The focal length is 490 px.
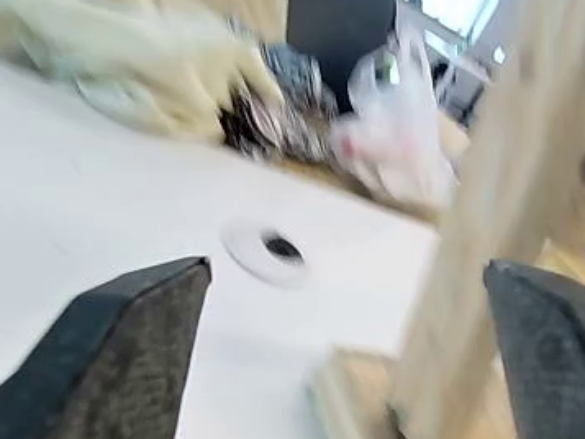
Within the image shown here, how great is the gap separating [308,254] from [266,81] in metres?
0.19

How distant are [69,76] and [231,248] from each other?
18.6 centimetres

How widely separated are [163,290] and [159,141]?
290 mm

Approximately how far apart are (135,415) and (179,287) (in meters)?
0.02

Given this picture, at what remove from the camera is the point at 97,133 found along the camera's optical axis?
326 mm

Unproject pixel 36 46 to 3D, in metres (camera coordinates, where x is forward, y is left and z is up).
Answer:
(0.380, 0.185, 0.126)

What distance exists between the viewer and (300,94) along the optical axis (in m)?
0.57

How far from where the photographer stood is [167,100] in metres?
0.38

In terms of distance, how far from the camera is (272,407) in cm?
21.1

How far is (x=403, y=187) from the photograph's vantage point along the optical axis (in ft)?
1.64

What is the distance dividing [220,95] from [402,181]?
0.681ft

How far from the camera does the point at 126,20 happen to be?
14.50 inches

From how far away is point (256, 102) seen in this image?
0.45 m

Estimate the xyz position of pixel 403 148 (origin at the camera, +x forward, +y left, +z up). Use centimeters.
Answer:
(51.2, -11.7, 7.5)

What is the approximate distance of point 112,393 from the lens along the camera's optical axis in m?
0.06

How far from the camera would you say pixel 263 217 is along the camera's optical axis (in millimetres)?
336

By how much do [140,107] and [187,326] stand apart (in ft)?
1.01

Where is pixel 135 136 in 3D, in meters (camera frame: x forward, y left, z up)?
(0.344, 0.105, 0.056)
